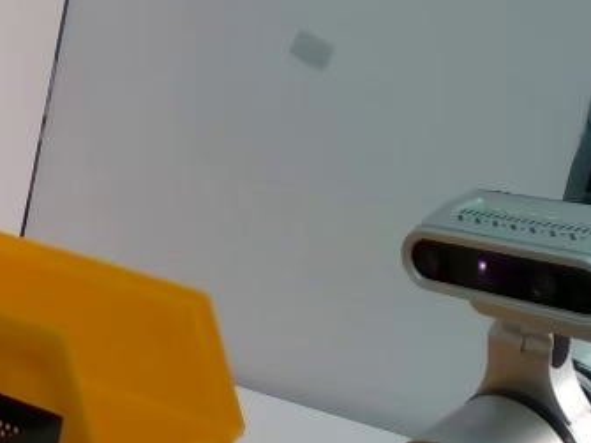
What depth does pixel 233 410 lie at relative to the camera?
521mm

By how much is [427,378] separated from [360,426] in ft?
0.202

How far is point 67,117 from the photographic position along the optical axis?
33.21 inches

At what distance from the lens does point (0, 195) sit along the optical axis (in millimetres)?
819

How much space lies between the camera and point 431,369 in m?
0.795

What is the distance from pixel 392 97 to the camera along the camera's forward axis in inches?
31.10

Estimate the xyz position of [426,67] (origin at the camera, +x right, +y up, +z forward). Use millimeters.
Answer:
(94, 111, 784)

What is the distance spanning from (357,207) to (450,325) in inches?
4.37

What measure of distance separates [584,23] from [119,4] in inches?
13.56

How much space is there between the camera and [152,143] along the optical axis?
0.830 meters

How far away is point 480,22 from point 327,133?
134mm

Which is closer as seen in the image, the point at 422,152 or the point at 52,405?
the point at 52,405

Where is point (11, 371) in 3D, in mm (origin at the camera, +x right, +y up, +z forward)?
(-109, -58, 410)

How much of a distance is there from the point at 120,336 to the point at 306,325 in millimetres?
294

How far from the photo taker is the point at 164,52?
0.824m

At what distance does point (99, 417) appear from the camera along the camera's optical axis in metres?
0.533

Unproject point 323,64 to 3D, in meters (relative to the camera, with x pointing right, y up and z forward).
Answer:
(0.021, 0.116, 0.799)

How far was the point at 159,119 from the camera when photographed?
0.827 m

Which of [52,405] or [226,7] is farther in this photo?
[226,7]

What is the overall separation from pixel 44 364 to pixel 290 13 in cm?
46.0

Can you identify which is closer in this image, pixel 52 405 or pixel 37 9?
pixel 52 405
